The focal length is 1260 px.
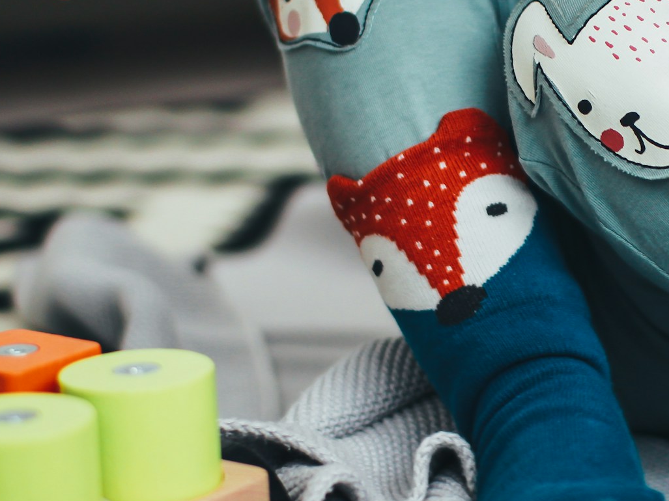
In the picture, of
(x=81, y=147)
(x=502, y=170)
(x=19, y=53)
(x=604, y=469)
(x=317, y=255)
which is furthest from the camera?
(x=19, y=53)

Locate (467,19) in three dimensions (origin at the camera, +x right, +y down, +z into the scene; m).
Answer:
(0.06, -0.11, 0.60)

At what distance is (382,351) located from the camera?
64cm

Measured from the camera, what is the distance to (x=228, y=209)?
125 centimetres

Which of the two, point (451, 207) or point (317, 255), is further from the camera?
point (317, 255)

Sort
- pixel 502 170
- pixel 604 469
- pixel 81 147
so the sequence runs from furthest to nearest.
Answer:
1. pixel 81 147
2. pixel 502 170
3. pixel 604 469

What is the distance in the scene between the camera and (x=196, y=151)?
5.00 ft

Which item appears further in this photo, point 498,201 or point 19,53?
point 19,53

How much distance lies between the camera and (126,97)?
1.91m

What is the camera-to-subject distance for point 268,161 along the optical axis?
1457mm

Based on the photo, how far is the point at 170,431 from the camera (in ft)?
1.49

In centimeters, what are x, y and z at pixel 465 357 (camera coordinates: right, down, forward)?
(6, 5, 55)

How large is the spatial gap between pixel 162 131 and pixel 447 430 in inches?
42.9

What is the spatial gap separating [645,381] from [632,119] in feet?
0.58

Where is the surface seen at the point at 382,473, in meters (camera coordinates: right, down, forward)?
(0.02, 0.10, 0.59)

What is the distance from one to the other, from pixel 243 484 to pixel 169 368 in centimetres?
5

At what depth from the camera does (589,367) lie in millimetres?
541

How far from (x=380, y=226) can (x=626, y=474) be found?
16cm

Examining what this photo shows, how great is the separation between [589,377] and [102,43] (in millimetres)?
1776

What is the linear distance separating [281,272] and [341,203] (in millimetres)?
420

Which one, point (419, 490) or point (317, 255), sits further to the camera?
point (317, 255)

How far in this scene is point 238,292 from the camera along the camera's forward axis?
956 mm

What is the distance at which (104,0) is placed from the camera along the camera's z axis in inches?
87.1
